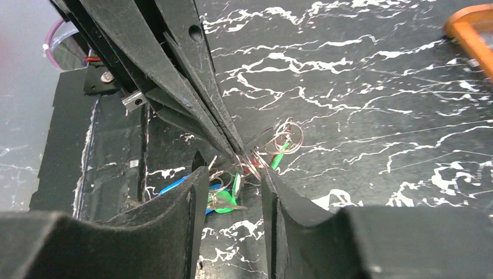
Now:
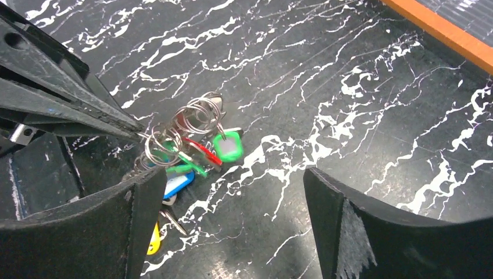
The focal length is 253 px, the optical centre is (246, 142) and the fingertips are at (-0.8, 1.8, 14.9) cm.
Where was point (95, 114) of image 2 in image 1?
[215, 121]
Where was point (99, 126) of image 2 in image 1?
[213, 133]
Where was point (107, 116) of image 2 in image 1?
[224, 128]
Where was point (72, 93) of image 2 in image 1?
[209, 94]
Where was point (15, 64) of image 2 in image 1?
[184, 50]
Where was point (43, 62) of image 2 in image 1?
[204, 59]
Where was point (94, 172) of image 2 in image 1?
[161, 146]
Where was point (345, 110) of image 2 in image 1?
[429, 201]
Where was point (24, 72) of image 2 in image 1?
[185, 59]
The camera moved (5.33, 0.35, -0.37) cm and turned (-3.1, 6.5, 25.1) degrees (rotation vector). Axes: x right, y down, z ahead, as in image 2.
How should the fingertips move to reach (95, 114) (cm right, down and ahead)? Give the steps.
In image 1: (215, 121)
Lens distortion: small
Corrected for the turn = (215, 121) rotated by (3.1, -6.5, -25.1) degrees = (177, 129)
Disparity in x = 177 - 95 = 82 px
Pixels from centre = 177 - 246 = -69 px
Depth = (focal length * move right - pixels from centre * move ahead) / disparity = (253 * 5.33 - (-69) * (-0.37)) / 82 = (1348.49 - 25.53) / 82 = 1322.96 / 82 = 16.1 cm
Right of the camera ≈ -9.8 cm
Down from the camera ≈ -1.8 cm
Offset = (right, down, depth) - fingertips = (-9.8, -1.8, 16.1) - (-0.8, 1.8, 14.9) = (-9.0, -3.6, 1.2) cm
Would closing now pinch that exact spot? no
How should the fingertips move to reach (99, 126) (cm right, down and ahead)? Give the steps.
In image 1: (213, 133)
Lens distortion: small
Corrected for the turn = (213, 133) rotated by (3.1, -6.5, -25.1) degrees = (180, 141)
Disparity in x = 180 - 99 = 81 px
Pixels from centre = 180 - 246 = -66 px
Depth = (focal length * move right - pixels from centre * move ahead) / disparity = (253 * 5.33 - (-66) * (-0.37)) / 81 = (1348.49 - 24.42) / 81 = 1324.07 / 81 = 16.3 cm
Right of the camera = (x - centre x) * depth / focal length = (99 - 246) * 16.3 / 253 = -9.5 cm
Down from the camera = (y - centre y) * depth / focal length = (126 - 142) * 16.3 / 253 = -1.0 cm
Offset = (right, down, depth) - fingertips = (-9.5, -1.0, 16.3) - (-0.8, 1.8, 14.9) = (-8.7, -2.8, 1.4) cm
Would closing now pinch that exact spot? no
